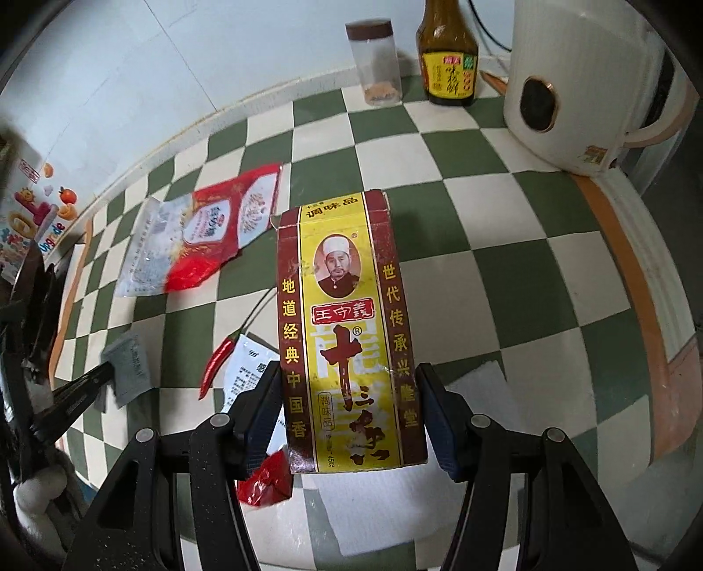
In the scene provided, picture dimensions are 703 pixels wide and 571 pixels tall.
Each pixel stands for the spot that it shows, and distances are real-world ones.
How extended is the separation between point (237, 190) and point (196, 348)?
172 millimetres

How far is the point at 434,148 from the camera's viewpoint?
0.759ft

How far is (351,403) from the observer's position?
10.3cm

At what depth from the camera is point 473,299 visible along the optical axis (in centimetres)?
17.1

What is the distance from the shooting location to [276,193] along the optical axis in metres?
0.247

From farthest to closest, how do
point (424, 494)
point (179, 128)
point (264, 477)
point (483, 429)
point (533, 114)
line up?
point (179, 128), point (533, 114), point (264, 477), point (424, 494), point (483, 429)

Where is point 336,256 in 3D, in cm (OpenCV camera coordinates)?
(-0.6, -1.9, 12.2)

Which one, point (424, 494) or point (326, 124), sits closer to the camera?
point (424, 494)

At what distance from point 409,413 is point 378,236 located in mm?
78

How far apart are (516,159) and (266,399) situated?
0.291 meters

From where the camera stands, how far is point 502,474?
0.051m

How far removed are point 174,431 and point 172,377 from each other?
0.049 meters

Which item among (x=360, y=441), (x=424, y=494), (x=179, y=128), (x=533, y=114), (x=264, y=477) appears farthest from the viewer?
(x=179, y=128)

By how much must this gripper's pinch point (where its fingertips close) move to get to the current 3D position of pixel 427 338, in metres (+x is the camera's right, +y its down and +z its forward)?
(0.048, -0.010, 0.038)

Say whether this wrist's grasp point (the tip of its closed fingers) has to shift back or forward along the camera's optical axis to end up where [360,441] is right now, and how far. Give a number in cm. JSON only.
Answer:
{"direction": "back", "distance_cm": 3.2}

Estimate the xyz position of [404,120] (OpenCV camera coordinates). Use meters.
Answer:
(0.062, -0.202, 0.257)

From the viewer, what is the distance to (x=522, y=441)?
2.61 inches

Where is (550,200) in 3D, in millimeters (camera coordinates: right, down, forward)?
(182, -88, 185)

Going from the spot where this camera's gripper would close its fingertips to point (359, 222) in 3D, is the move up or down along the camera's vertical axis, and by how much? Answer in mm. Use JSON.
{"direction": "up", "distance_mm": 72}

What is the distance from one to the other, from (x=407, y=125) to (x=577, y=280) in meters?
0.232

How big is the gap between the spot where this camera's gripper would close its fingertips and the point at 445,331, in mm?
73

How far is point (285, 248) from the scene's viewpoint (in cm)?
13.0

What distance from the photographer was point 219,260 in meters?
0.229

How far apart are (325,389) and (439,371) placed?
3.29 inches

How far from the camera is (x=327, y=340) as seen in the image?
0.113 metres

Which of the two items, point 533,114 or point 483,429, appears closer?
point 483,429

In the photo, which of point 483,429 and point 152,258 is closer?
point 483,429
